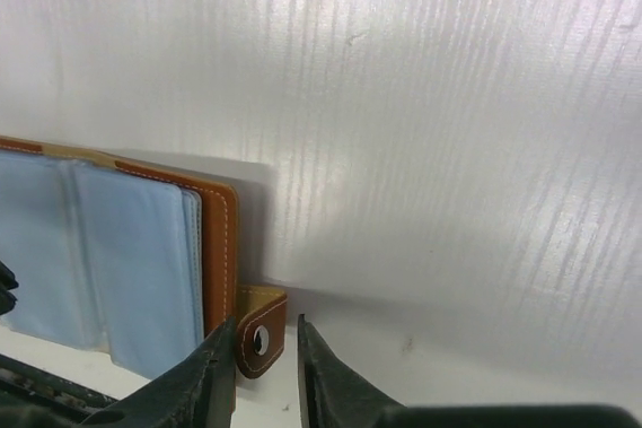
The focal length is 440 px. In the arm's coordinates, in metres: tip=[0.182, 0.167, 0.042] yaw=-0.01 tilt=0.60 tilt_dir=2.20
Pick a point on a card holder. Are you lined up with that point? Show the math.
Card holder: pixel (119, 234)
Going straight down, the gripper lands at: (283, 311)
Offset right in the image ≈ -0.066 m
Offset up in the image ≈ 0.023 m
Image right, in the arm's axes = (cos(yaw), sin(yaw)) = (cos(-0.01), sin(-0.01)) = (1.000, -0.010)
Image up, in the arm's axes = (-sin(yaw), cos(yaw)) = (0.010, 1.000)
Move = offset right * image right + offset up * image up = -0.066 * (1.000, -0.010) + 0.023 * (0.010, 1.000) = (-0.066, 0.024) m
Target = tip + move = (0.182, 0.167) + (-0.066, 0.024) = (0.116, 0.191) m
Length of the move = sqrt((-0.066)^2 + 0.024^2) = 0.070 m
Lined up (within 0.02 m)? 0.070 >= 0.02, so no
